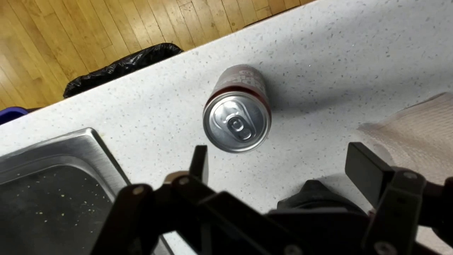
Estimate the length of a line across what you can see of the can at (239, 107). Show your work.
Physical size ≈ 5.2 cm
Opposite edges: (203, 114), (269, 103)
Apparent size = √((269 − 203)² + (114 − 103)²) = 67 px
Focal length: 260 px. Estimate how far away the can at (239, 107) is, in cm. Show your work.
Distance from the camera = focal length × physical size / apparent size = 260 × 5.2 / 67 = 20.2 cm
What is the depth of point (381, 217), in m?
0.083
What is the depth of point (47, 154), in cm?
35.9
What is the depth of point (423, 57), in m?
0.269
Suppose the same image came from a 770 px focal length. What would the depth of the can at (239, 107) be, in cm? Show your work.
Distance from the camera = focal length × physical size / apparent size = 770 × 5.2 / 67 = 59.8 cm
